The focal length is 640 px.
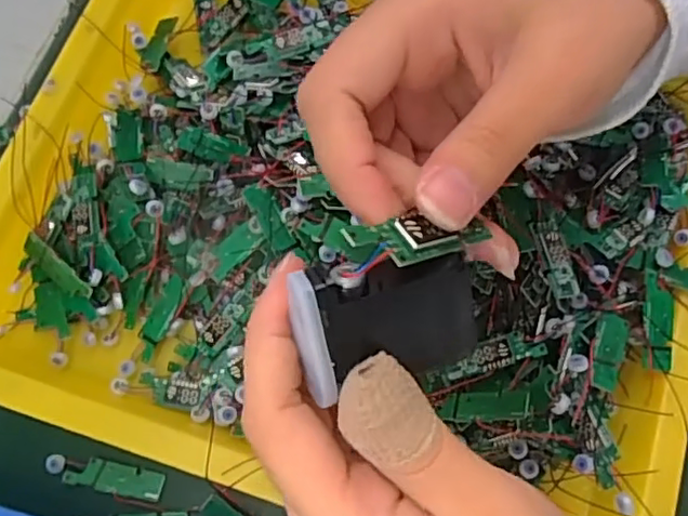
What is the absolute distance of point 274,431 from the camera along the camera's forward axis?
0.146 metres

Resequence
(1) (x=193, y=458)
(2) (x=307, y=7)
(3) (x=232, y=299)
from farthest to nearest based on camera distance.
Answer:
(2) (x=307, y=7) > (3) (x=232, y=299) > (1) (x=193, y=458)

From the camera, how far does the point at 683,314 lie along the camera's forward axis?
0.912 feet

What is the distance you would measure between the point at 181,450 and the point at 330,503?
14.1 centimetres

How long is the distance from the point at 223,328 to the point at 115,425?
0.199 feet

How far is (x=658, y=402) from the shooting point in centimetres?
27.2

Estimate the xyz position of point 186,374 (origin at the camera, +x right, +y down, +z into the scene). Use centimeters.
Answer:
(-7.2, 5.3, 29.1)

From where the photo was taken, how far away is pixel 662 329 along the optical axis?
276 mm

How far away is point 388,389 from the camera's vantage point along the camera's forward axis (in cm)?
13.4

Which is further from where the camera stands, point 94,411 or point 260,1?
point 260,1

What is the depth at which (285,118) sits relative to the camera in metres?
0.305

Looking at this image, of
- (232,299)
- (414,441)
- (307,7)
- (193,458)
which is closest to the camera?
(414,441)

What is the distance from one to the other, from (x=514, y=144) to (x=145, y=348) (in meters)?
0.209

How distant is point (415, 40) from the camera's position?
15.7 cm

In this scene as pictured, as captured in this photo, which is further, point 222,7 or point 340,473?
point 222,7

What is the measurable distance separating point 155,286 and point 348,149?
0.189 metres

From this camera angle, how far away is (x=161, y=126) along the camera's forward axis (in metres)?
0.318

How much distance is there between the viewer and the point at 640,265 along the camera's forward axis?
11.18 inches

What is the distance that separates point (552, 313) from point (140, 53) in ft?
0.799

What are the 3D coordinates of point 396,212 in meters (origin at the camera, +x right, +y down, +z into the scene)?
(0.013, -0.011, 0.153)

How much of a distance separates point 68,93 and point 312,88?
0.208m

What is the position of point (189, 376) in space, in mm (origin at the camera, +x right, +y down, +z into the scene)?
(-70, 54, 291)
